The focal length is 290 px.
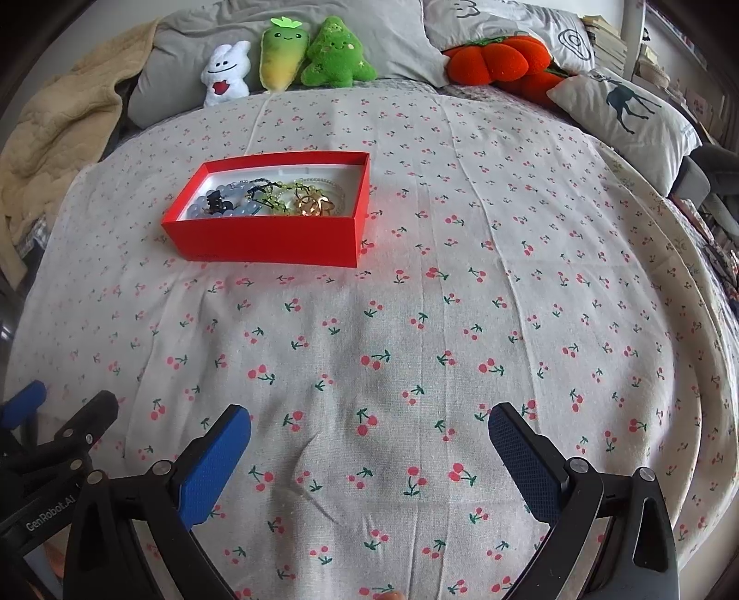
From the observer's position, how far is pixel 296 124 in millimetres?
334

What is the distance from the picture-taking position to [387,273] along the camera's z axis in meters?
0.23

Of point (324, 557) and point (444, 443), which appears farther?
point (444, 443)

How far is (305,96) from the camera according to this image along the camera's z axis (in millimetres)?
352

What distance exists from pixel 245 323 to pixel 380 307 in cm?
10.2

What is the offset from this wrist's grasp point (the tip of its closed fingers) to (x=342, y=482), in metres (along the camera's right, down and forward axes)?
(-0.018, 0.052, 0.013)

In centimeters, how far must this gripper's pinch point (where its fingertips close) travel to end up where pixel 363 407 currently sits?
4.5

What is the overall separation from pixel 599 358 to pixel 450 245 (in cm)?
16.8

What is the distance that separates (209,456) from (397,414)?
120 millimetres

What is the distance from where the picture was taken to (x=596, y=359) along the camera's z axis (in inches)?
7.20

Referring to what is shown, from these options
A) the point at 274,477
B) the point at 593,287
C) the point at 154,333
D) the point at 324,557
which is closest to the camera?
the point at 324,557

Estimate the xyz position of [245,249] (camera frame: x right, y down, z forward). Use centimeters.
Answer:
(-10.4, -6.3, 21.5)

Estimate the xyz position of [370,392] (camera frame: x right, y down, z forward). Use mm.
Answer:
(-1, 43, 177)

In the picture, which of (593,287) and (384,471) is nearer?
(384,471)

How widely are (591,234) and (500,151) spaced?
0.602ft

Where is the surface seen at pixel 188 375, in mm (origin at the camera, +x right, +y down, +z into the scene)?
(-136, 38, 178)

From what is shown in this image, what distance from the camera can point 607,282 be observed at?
0.22 meters

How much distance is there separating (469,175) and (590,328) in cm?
23.0

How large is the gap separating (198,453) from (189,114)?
1.963 ft

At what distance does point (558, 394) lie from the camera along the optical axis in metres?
0.17

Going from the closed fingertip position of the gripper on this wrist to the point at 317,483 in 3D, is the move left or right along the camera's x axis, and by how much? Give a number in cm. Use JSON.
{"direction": "left", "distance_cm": 3.2}

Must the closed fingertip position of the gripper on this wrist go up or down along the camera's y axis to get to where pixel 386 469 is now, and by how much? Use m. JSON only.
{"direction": "down", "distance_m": 0.046}

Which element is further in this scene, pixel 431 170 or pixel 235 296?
pixel 431 170

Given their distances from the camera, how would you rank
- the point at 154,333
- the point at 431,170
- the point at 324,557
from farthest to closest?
the point at 431,170 > the point at 154,333 > the point at 324,557

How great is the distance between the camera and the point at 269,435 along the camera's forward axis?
6.31 inches

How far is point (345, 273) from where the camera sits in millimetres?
226

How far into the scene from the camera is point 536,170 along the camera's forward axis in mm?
324
